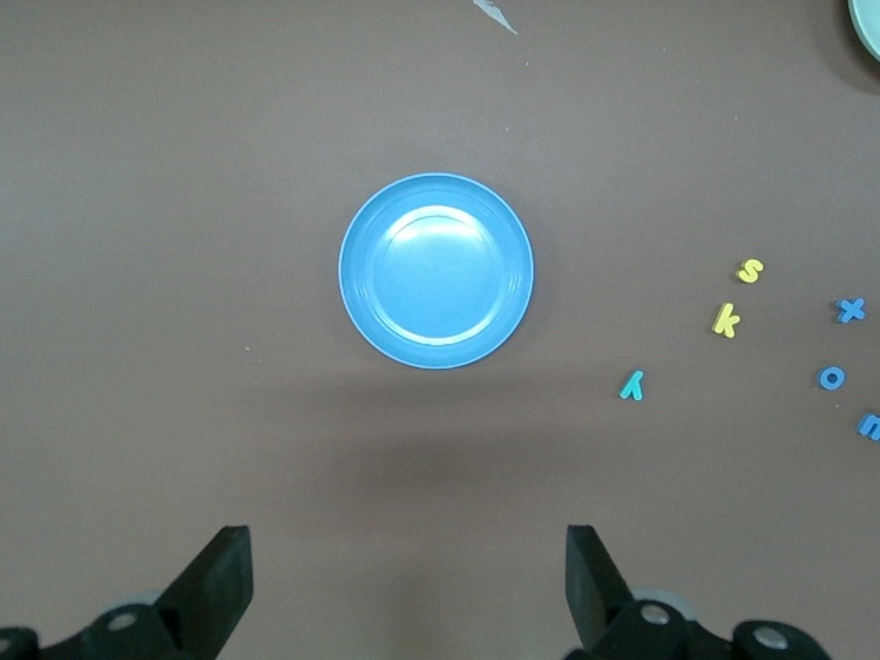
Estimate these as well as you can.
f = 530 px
Input: Can I get the width of the blue plate at pixel (435, 257)? Roughly is fine. Write numbers in words.
Output: Twenty centimetres
Input: For this image, determine the depth of the blue plate at pixel (435, 257). Roughly is fine. Write numbers in words.
Output: Fifty-six centimetres
